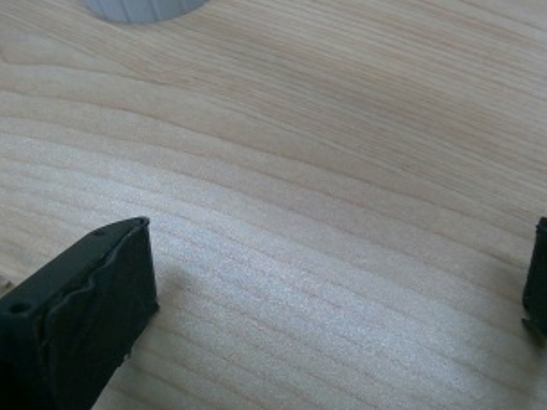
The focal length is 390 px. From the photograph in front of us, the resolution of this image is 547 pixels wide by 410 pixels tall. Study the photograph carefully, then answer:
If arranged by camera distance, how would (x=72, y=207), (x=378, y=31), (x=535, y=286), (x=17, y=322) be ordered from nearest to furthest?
(x=17, y=322), (x=535, y=286), (x=72, y=207), (x=378, y=31)

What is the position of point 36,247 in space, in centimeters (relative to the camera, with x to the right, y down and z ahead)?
(-6.2, 1.1, 10.8)

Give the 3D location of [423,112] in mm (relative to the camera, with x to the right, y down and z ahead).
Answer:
(48, -29, 121)

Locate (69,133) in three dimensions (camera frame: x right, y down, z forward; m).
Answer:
(-0.062, -0.022, 0.125)

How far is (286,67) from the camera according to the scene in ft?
0.43

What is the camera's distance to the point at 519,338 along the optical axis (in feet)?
0.29

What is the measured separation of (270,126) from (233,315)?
5.8 centimetres

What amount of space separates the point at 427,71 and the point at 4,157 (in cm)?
13.6

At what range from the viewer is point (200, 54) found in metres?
0.14

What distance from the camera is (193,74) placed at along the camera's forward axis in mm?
134

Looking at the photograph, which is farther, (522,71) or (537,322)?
(522,71)

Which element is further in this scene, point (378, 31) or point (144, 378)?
point (378, 31)

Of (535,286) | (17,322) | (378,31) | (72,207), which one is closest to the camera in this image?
(17,322)

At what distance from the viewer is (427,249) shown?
10.0 cm

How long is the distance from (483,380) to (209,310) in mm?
66

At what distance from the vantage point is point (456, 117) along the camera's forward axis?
11.9 cm

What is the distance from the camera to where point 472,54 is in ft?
0.43

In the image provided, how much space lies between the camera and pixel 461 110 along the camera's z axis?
12.0cm

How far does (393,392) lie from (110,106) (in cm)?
11.7

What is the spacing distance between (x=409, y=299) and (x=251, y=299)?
0.04 meters

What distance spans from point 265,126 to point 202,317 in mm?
59

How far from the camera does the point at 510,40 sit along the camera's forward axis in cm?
13.2

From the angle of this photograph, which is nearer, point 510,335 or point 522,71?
point 510,335
